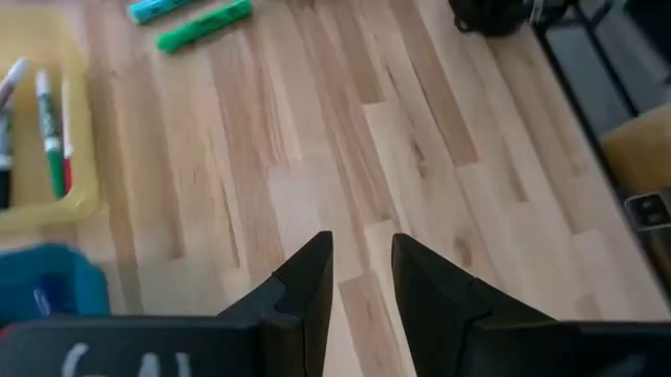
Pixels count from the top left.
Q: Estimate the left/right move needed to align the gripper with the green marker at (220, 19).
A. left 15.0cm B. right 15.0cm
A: A. left 15.0cm
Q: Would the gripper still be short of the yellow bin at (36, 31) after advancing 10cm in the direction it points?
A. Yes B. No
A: A. Yes
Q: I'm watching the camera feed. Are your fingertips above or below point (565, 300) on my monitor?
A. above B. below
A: A. above
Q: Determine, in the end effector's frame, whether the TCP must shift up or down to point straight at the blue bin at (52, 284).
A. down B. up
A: A. down
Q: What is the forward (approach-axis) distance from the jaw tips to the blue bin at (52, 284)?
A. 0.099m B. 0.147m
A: B. 0.147m
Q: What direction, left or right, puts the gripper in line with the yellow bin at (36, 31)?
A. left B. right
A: A. left
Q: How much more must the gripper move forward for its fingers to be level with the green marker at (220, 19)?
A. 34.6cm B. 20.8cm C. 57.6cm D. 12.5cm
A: A. 34.6cm
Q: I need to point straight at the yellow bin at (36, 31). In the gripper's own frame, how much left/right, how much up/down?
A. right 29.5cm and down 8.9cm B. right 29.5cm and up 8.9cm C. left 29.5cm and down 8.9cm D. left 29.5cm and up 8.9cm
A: D. left 29.5cm and up 8.9cm
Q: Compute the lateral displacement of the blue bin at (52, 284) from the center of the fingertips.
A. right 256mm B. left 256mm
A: B. left 256mm
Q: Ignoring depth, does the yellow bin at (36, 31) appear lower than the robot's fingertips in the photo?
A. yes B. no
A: B. no
